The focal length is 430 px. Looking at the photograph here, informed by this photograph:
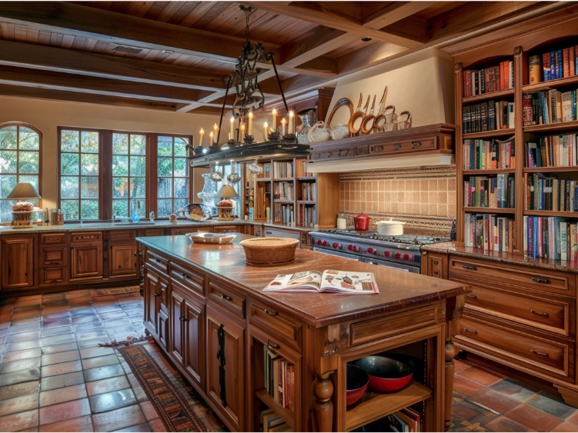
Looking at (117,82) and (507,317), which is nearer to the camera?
(507,317)

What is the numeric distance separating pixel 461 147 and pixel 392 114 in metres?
0.92

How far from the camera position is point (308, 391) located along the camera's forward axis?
1771mm

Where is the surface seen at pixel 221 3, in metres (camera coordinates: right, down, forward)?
(-0.54, -1.72, 3.52)

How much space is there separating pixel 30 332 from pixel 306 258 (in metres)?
3.15

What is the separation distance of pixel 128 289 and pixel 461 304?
541cm

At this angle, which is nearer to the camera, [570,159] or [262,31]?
[570,159]

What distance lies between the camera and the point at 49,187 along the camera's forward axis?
22.4 feet

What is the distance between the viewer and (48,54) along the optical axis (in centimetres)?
470

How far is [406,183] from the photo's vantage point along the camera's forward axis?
473 centimetres

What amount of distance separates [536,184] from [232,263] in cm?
234

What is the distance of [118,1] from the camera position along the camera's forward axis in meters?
3.55

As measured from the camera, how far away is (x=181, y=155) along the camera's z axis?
7.75 m

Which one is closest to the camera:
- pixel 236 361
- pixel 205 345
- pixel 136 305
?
pixel 236 361

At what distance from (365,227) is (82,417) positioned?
3319 mm

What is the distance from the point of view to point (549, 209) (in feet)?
9.96

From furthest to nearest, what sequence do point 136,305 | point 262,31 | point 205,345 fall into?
point 136,305
point 262,31
point 205,345

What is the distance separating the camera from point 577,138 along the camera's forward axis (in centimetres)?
288

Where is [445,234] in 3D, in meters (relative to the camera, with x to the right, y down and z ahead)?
(1.61, 0.19, 4.28)

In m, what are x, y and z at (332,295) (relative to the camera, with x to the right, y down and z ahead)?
(0.21, 0.37, 2.00)

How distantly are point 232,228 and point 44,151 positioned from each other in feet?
9.85

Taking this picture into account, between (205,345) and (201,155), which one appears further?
(201,155)

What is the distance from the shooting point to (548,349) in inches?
111
